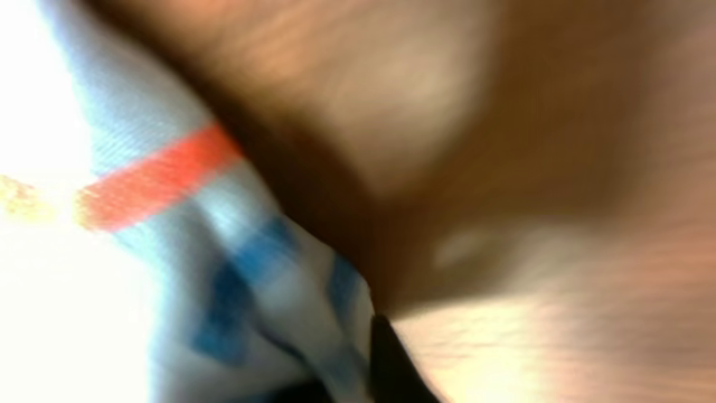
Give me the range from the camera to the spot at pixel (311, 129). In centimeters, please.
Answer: Around 8.2 cm.
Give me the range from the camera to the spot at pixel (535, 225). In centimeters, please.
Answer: Around 7.6 cm.
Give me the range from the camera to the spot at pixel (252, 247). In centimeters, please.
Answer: Around 8.2 cm.
